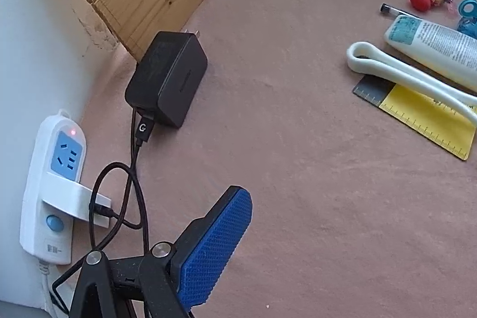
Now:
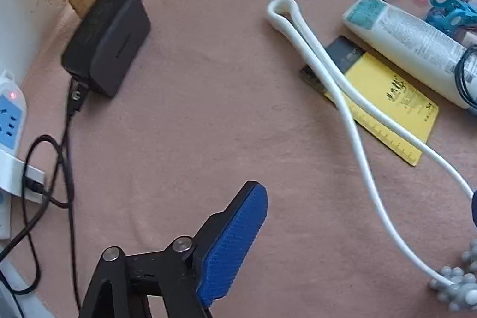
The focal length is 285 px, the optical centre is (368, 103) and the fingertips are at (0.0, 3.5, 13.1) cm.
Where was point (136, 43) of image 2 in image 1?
[197, 77]
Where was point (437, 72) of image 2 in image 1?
[474, 74]
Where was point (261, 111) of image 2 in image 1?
[324, 126]
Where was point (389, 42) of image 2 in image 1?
[428, 53]
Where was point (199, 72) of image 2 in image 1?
[261, 98]
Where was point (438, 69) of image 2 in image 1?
[475, 71]
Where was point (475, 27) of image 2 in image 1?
out of view
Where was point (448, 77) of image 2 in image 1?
out of view
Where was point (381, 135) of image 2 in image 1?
[433, 137]
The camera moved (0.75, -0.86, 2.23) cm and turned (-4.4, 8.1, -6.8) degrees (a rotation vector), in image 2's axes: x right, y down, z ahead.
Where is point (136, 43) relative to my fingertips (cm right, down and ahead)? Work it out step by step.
Match in image 1: (197, 77)
Lens distortion: too large to triangulate
Estimated depth ≈ 14.7 cm
Right of the camera ≈ -16.3 cm
Down from the camera ≈ -4.2 cm
Offset = (right, down, depth) - fingertips = (-16.3, -4.2, 14.7) - (0.0, 3.5, 13.1) = (-16.3, -7.7, 1.6) cm
Between the fingers? no
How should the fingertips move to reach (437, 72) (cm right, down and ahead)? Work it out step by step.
Match in image 1: (474, 74)
Lens distortion: small
With the camera's turn undone = (474, 74) rotated by (4.4, -8.1, 6.8) degrees = (435, 63)
Disparity in y = 63 - 72 = -9 px, too small to triangulate
Estimated depth ≈ 18.9 cm
Right of the camera = (x - centre x) · depth / focal length = (437 - 368) · 18.9 / 285 = 4.6 cm
Down from the camera = (y - centre y) · depth / focal length = (72 - 103) · 18.9 / 285 = -2.1 cm
Offset = (right, down, depth) - fingertips = (4.6, -2.1, 18.9) - (0.0, 3.5, 13.1) = (4.6, -5.6, 5.8) cm
Between the fingers? no
